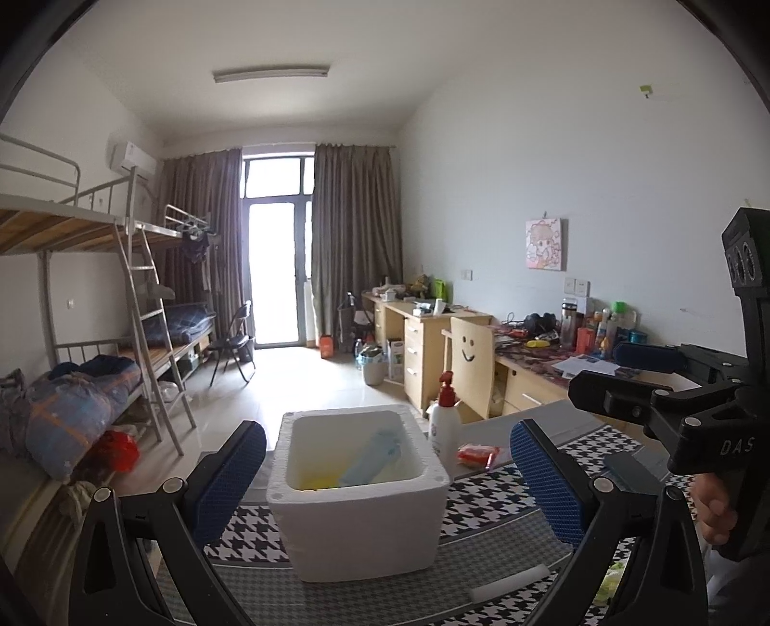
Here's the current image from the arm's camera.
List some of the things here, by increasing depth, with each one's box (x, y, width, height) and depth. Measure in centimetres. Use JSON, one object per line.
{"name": "white foam box", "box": [267, 405, 182, 177], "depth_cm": 24.6}
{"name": "light blue plastic object", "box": [338, 430, 63, 57], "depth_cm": 38.3}
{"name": "red plastic packet", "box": [457, 444, 43, 26], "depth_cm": 49.1}
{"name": "wooden desk", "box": [442, 329, 256, 120], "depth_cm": 102.0}
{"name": "wooden chair", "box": [450, 317, 45, 101], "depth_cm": 131.1}
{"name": "wooden desk", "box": [363, 293, 128, 118], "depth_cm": 196.9}
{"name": "white foam box", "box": [387, 340, 18, 42], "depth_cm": 269.3}
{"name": "white trash bin", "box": [362, 361, 26, 25], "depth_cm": 270.3}
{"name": "black folding chair", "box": [208, 300, 48, 87], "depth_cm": 281.9}

